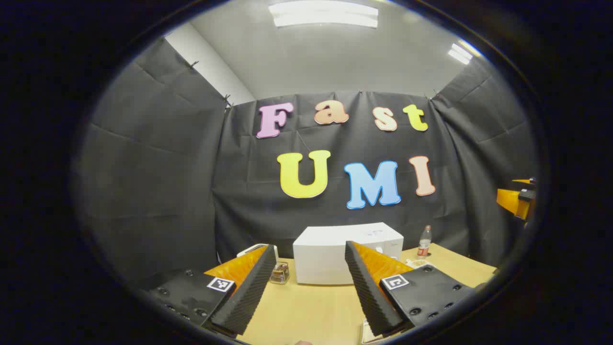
[request] Am I right that the spot at (339, 274) is closer to the camera than the spot at (402, 172), or not? Write 1 for yes and 0 for no.
[reply] 1
[request] Is the spot at (254, 142) nearer the camera than the spot at (190, 137), or is it the reverse?
[reply] The spot at (190, 137)
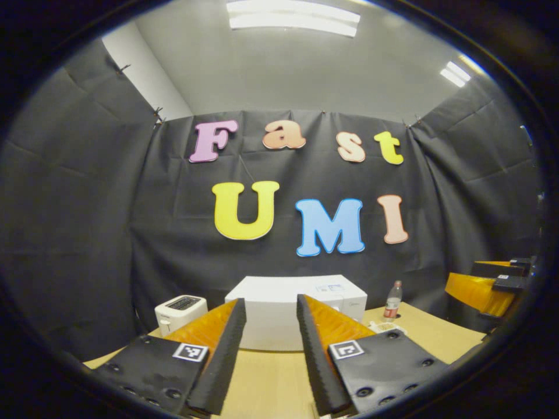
[request] Am I right that the spot at (360, 336) is closer to the camera than the spot at (220, 175), or not? Write 1 for yes and 0 for no.
[reply] 1
[request] Is the spot at (113, 211) nearer the camera than the spot at (370, 173), or is it the reverse?
[reply] The spot at (113, 211)
